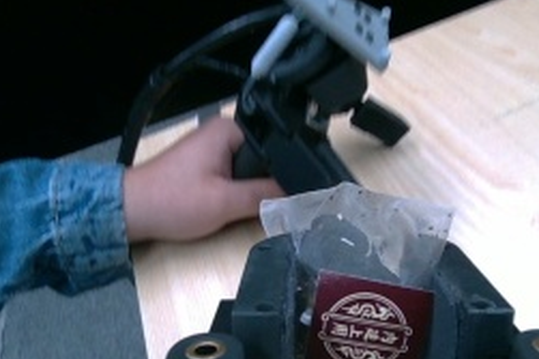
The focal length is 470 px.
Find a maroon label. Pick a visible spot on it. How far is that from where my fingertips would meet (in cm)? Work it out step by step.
Where the fingertips would meet: at (347, 265), depth ≈ 11.2 cm
Maroon label: at (372, 314), depth ≈ 8.8 cm
Forward = object depth - fingertip depth = 8.8 - 11.2 = -2.4 cm
Right of the fingertips ≈ 0.3 cm
Down from the fingertips ≈ 0.8 cm
Straight-line distance = √(forward² + right² + down²) = √((-2.4)² + 0.3² + 0.8²) = 2.5 cm
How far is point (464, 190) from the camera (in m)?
0.314
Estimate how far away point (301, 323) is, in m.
0.090
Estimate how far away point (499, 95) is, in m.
0.370
